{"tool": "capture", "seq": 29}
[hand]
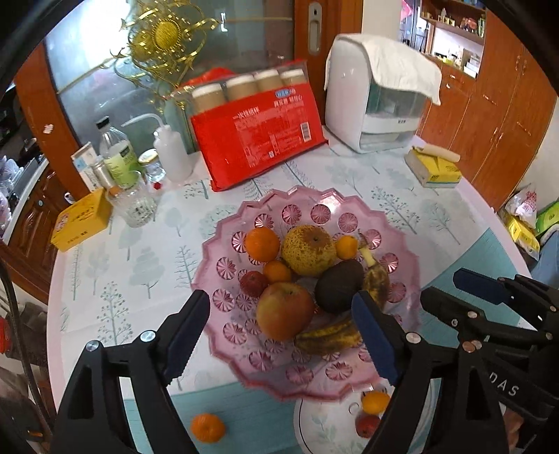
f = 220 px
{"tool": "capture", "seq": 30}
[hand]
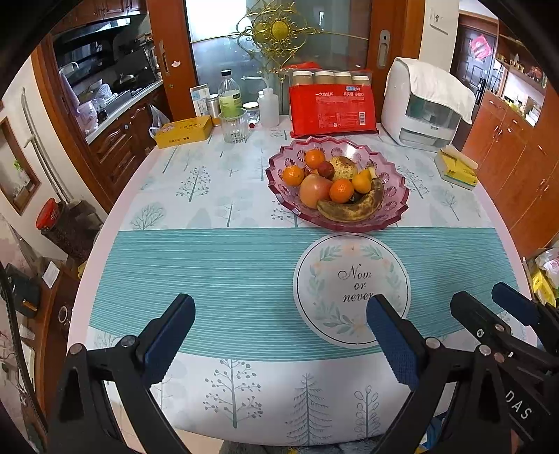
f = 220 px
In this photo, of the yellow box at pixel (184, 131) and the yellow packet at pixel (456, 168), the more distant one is the yellow box.
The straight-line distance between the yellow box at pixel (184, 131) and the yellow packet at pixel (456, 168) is 83.9 cm.
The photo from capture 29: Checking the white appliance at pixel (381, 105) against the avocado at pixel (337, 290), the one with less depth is the avocado.
